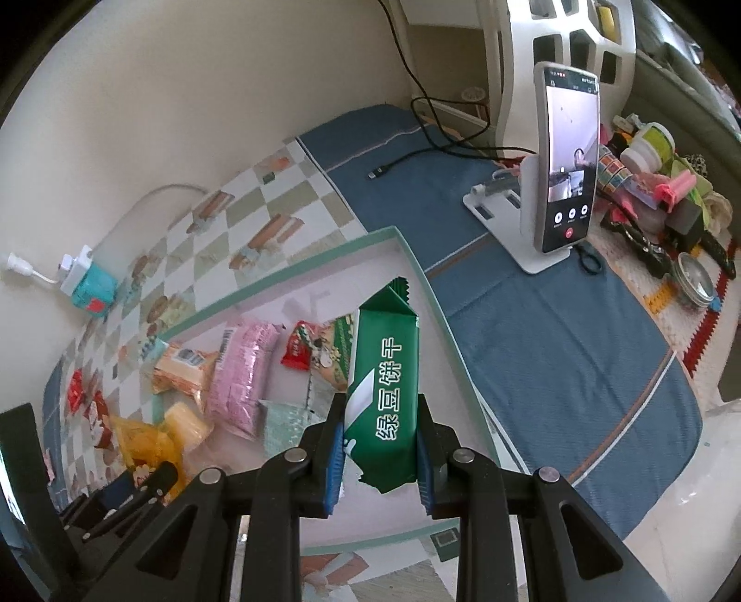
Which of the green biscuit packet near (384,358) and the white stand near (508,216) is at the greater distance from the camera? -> white stand
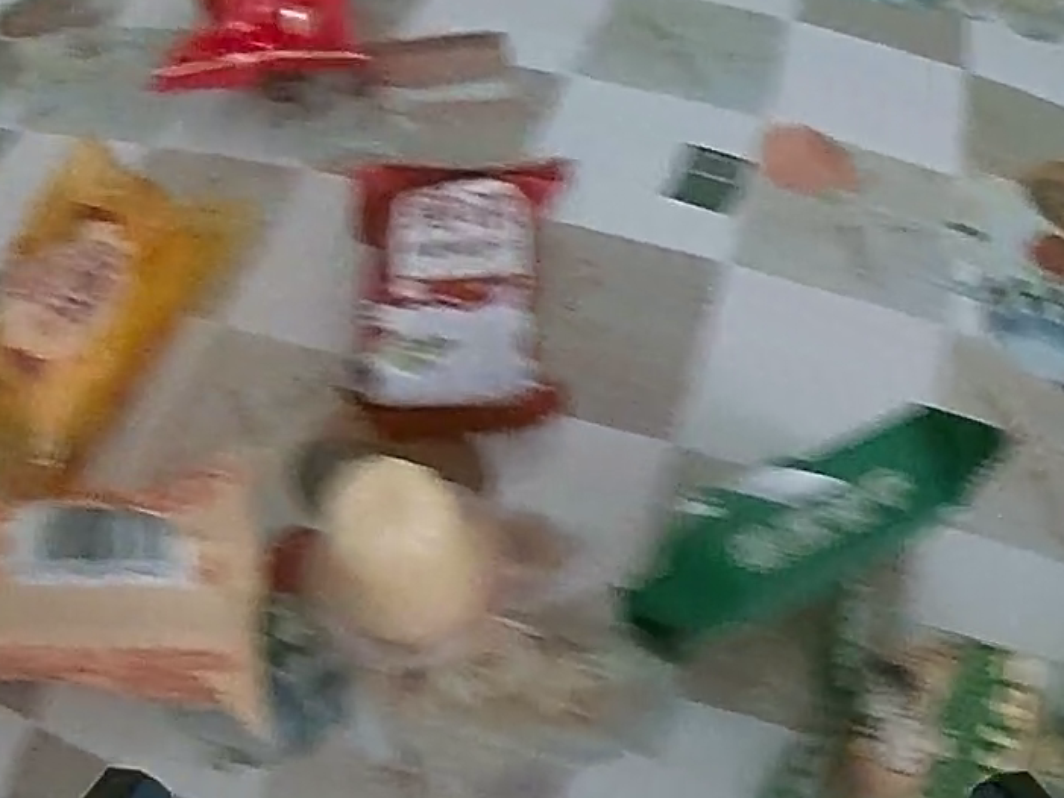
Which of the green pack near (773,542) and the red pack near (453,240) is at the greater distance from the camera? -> red pack
